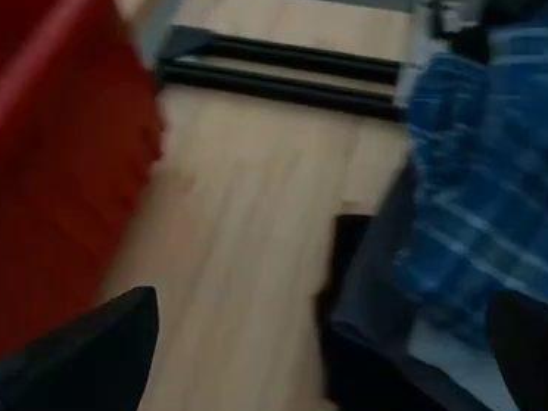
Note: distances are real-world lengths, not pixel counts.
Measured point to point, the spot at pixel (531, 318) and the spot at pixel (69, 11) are 12 inches apart.
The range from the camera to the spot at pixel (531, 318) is 4 inches.
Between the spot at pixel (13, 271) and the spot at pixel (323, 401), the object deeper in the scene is the spot at pixel (323, 401).
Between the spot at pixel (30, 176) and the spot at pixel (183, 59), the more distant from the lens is the spot at pixel (183, 59).
